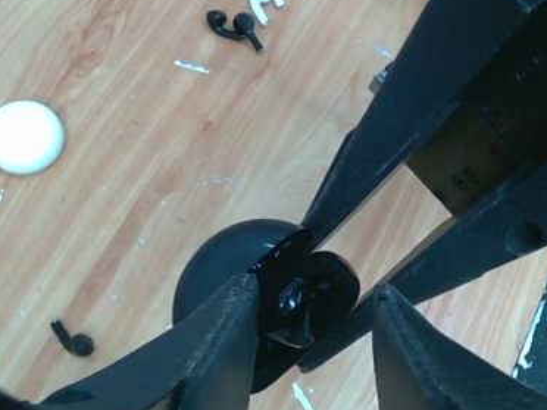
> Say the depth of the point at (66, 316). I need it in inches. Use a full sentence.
The depth of the point at (66, 316) is 14.4 inches.
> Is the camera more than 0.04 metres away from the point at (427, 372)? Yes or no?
Yes
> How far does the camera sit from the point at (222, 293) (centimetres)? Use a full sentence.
The depth of the point at (222, 293) is 12.8 centimetres.
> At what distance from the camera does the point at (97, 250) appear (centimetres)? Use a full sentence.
Seen from the camera, the point at (97, 250) lies at a depth of 38.0 centimetres.
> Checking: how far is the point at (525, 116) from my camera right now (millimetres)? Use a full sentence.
From the lens, the point at (525, 116) is about 152 millimetres away.
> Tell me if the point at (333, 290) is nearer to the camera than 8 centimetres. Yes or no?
No
